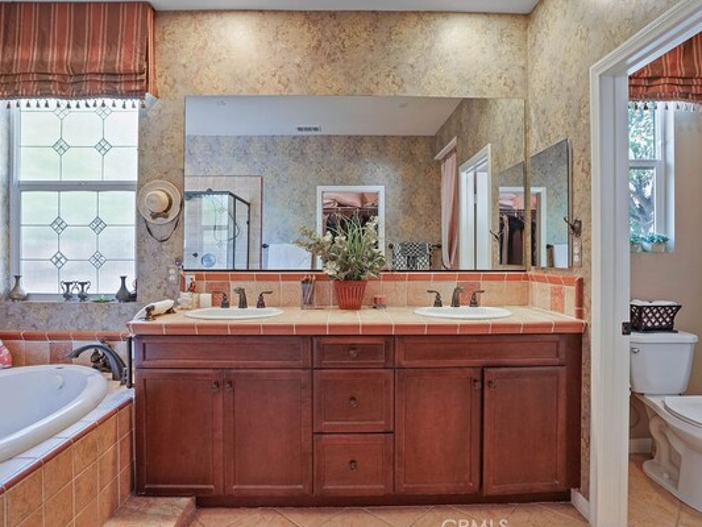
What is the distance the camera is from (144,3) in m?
2.26

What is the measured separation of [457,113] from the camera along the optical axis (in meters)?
2.42

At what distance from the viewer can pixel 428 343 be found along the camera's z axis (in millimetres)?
1860

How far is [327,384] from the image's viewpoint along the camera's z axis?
1.85 metres

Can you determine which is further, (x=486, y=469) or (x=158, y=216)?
(x=158, y=216)

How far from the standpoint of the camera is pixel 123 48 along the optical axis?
7.38 feet

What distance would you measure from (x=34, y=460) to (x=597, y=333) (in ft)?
7.09

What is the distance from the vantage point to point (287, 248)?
241 centimetres

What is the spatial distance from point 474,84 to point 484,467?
2.07 meters

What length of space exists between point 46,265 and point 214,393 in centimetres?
152

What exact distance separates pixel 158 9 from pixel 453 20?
1.72 m

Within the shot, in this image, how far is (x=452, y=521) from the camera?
1.83 meters

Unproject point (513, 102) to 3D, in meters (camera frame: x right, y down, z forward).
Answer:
(0.97, -0.96, 2.41)

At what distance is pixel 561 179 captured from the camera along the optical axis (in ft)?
6.63

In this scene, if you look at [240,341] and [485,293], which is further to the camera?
[485,293]

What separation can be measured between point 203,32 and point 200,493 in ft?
8.02

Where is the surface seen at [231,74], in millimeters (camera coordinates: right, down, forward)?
(-701, -1105, 2360)

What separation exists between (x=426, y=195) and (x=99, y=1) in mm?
2148

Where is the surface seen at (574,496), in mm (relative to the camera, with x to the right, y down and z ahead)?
(1051, 1091, 1923)

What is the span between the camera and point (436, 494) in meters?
1.90

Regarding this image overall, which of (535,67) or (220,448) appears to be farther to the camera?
(535,67)
